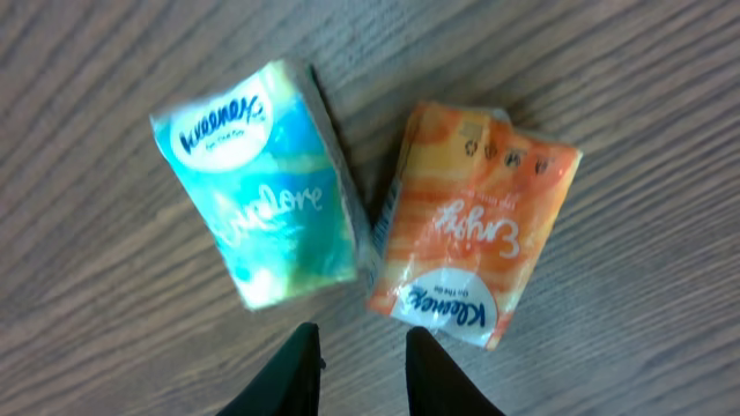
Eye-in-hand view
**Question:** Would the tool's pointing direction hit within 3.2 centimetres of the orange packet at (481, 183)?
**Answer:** no

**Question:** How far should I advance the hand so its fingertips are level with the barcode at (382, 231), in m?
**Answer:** 0.042 metres

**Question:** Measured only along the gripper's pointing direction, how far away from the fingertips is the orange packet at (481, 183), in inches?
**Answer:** 1.4 inches

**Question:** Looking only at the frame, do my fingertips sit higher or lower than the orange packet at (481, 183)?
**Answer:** lower

